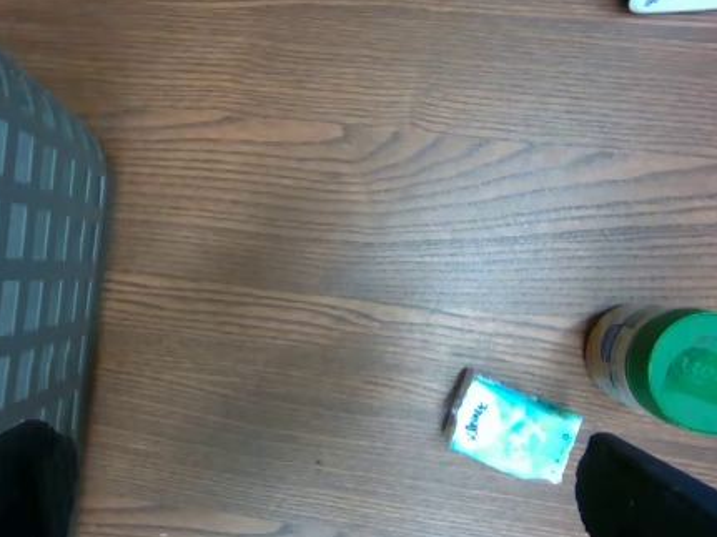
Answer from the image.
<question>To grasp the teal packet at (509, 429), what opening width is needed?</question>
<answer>The span of the teal packet at (509, 429) from edge to edge is 50 mm.</answer>
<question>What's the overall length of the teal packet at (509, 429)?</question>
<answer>Judging from the image, the teal packet at (509, 429) is about 77 mm long.</answer>
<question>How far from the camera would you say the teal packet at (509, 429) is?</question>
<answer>The distance from the camera to the teal packet at (509, 429) comes out to 343 mm.</answer>
